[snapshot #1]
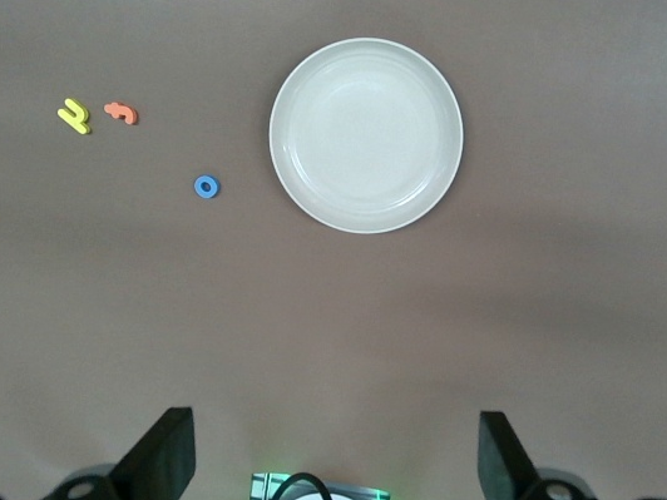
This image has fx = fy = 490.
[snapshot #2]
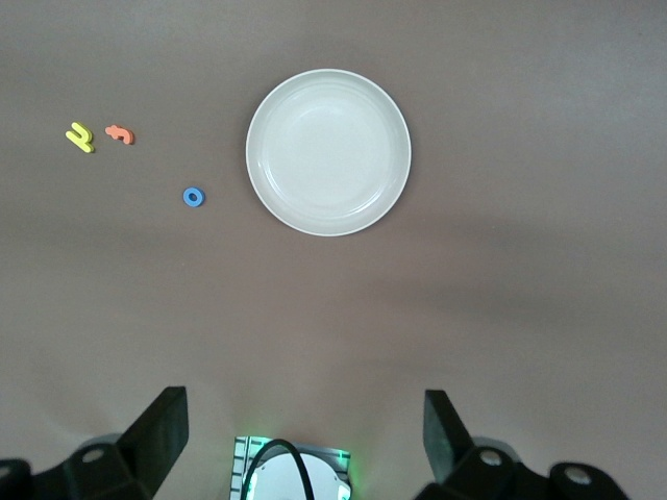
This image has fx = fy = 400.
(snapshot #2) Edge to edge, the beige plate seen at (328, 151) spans 0.20 m.
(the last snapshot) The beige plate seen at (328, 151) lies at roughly 0.50 m from the camera.
